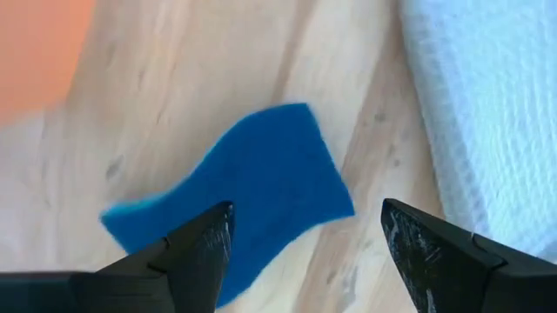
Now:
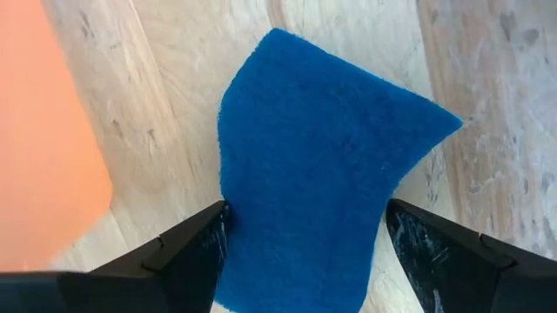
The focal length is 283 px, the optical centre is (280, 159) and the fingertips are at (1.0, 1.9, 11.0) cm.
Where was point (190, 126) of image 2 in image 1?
[179, 91]
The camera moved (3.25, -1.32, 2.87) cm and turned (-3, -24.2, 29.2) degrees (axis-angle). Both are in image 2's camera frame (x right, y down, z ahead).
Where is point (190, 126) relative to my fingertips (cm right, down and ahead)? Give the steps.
Same point in image 1: (179, 91)
Lens distortion: small
Without the rotation = (179, 91) rotated by (3, 24.2, -29.2) degrees = (275, 107)
Parallax in x = 275 - 190 = 85 px
Pixels from centre = 275 - 280 = -5 px
Depth = (focal length * move right - pixels from centre * move ahead) / parallax = (283 * 3.25 - (-5) * 2.87) / 85 = (919.75 - (-14.35)) / 85 = 934.1 / 85 = 11.0 cm
Right of the camera = (x - centre x) * depth / focal length = (190 - 280) * 11.0 / 283 = -3.5 cm
Down from the camera = (y - centre y) * depth / focal length = (126 - 159) * 11.0 / 283 = -1.3 cm
From the fingertips = (right, down, depth) - fingertips = (-3.5, -1.3, 11.0) - (1.0, 1.9, 11.0) = (-4.5, -3.2, 0.0) cm
Between the fingers? no
